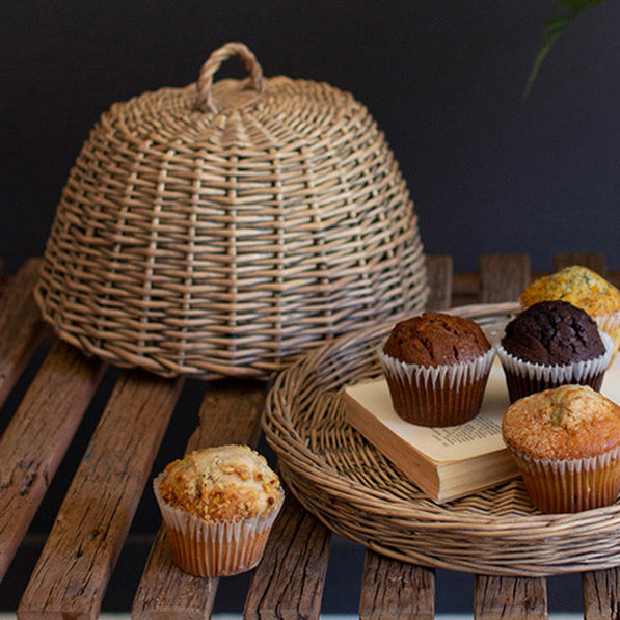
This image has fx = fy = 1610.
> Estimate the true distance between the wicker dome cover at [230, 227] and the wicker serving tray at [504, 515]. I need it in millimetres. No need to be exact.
Looks like 295 mm.
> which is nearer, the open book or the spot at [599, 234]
Going with the open book.
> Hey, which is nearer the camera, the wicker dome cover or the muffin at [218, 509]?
The closer one is the muffin.
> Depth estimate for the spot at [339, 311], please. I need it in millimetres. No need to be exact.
Roughly 1093 mm from the viewpoint.
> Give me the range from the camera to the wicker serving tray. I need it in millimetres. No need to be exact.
885 mm.
